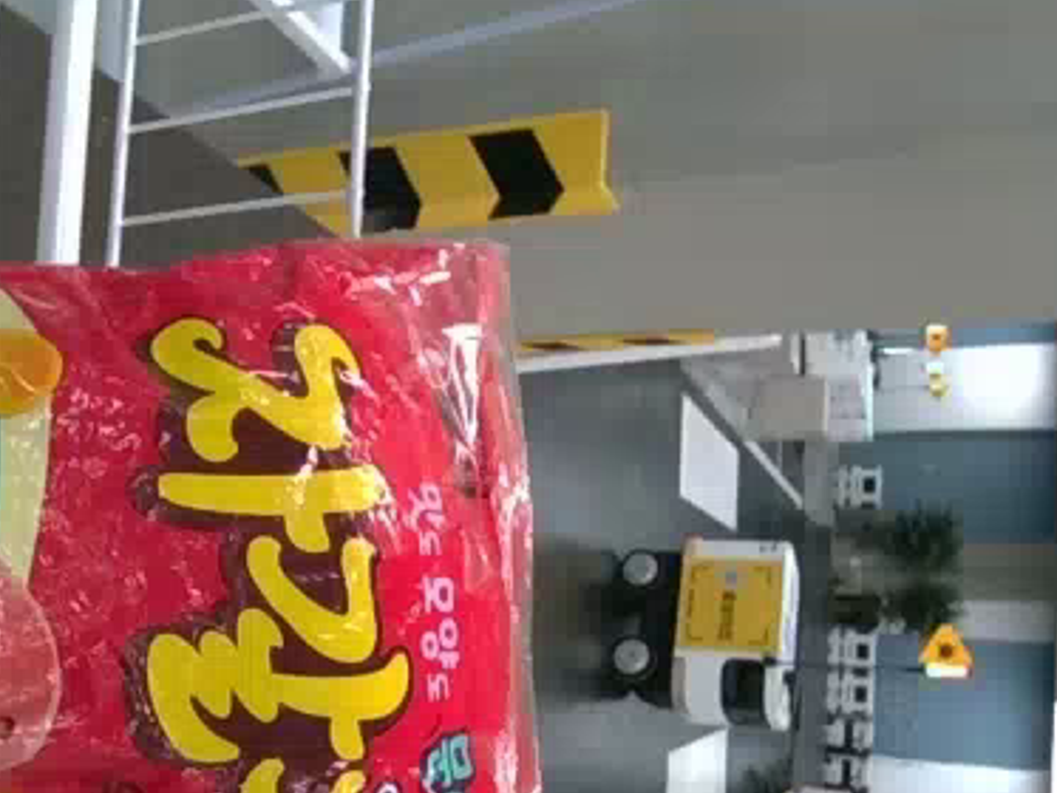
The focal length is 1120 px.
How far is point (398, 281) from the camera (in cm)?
19.9
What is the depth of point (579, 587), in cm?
443.8
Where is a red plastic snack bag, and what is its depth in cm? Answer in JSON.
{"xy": [281, 777], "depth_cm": 18.3}
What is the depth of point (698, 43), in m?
1.268
